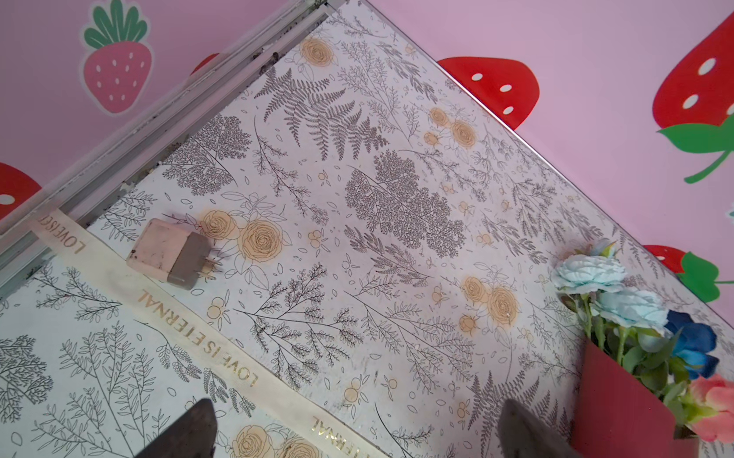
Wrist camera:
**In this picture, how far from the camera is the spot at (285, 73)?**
13.8 inches.

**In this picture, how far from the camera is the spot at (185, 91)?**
13.5 inches.

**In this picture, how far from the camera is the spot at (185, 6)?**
11.4 inches.

